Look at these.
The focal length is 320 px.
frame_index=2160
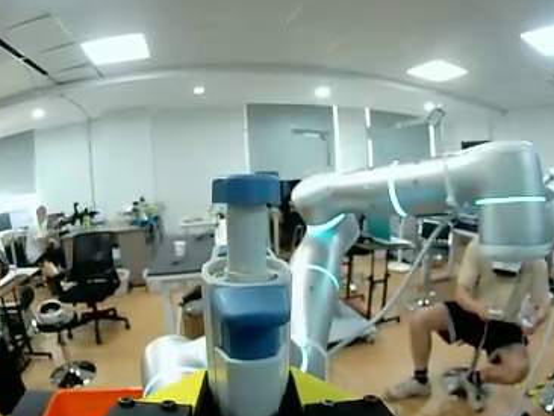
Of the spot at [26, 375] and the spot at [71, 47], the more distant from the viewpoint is the spot at [71, 47].
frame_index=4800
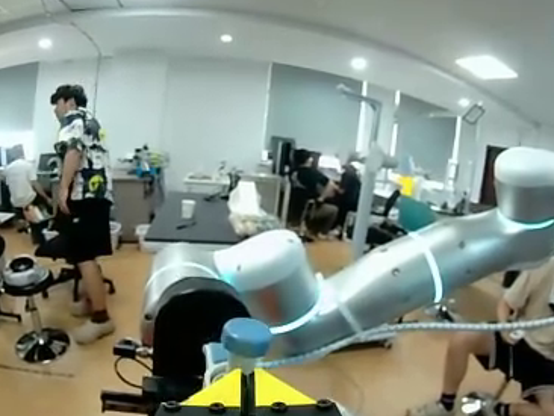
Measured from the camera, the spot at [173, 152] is four hundred fifty-eight centimetres away.
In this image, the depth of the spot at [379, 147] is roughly one hundred ninety centimetres.
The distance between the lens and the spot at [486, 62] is two hundred seventy-eight centimetres.
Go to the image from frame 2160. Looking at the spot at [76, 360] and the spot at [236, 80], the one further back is the spot at [236, 80].
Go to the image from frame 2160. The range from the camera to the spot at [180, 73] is three hundred forty-three centimetres.
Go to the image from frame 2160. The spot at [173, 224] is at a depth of five hundred seven centimetres.
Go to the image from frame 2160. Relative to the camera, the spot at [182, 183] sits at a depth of five hundred nine centimetres.
